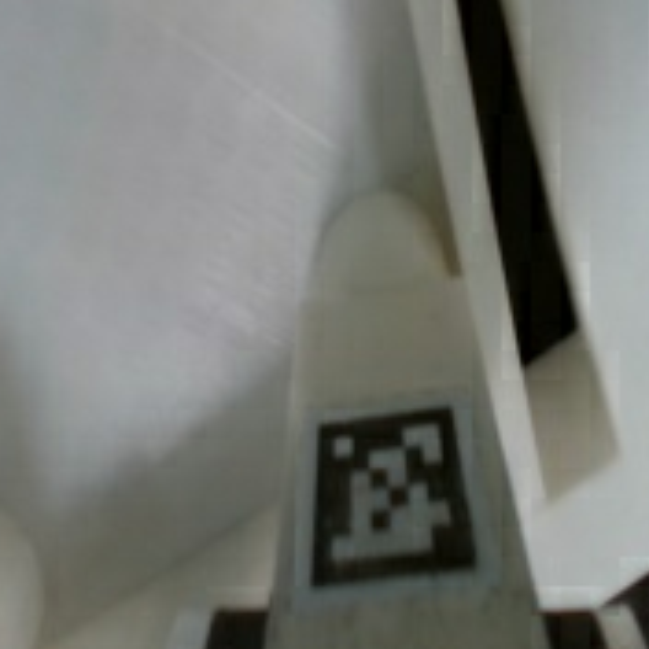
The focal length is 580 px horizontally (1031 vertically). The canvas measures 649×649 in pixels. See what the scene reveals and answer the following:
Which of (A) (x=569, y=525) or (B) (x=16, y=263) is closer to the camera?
(A) (x=569, y=525)

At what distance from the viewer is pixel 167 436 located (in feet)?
0.465

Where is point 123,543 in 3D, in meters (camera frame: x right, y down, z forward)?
(-0.047, 0.029, 0.140)

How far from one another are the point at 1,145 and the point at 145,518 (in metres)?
0.056

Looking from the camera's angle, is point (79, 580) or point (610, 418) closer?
point (610, 418)

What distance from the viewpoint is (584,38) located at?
0.101 metres

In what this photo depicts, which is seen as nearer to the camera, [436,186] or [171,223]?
[436,186]

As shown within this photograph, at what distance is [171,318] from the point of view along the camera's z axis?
13.9 centimetres

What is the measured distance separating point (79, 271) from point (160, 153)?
0.086 feet

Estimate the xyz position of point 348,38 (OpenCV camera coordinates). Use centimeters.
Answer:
(0.5, -3.3, 12.0)

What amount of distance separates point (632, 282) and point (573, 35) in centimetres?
3.0

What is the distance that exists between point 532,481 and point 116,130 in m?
0.096

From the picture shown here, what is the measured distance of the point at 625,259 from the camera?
4.31 inches

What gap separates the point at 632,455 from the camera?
0.118 metres

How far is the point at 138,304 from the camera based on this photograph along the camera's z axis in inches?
5.47

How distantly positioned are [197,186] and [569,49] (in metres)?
0.078

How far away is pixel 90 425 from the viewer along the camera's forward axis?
0.139 metres

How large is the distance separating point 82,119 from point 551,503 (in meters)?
0.107

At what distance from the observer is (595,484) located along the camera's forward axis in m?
0.115

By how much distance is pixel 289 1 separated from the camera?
119 millimetres

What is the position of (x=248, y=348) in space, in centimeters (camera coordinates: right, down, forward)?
(-1.8, 0.3, 13.8)
